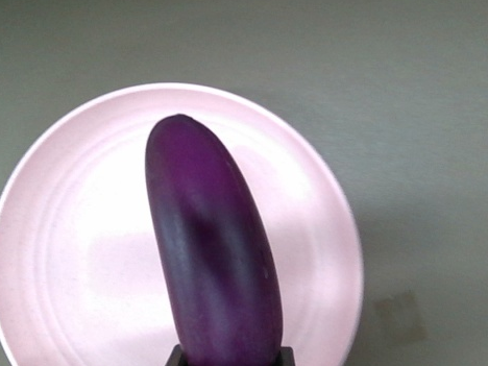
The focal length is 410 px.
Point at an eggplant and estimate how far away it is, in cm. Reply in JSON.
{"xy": [218, 268], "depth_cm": 13.5}
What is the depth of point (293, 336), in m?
0.22
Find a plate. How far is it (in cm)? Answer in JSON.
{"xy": [81, 310], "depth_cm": 23.2}
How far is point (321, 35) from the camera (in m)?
0.22
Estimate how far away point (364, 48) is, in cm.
22.2
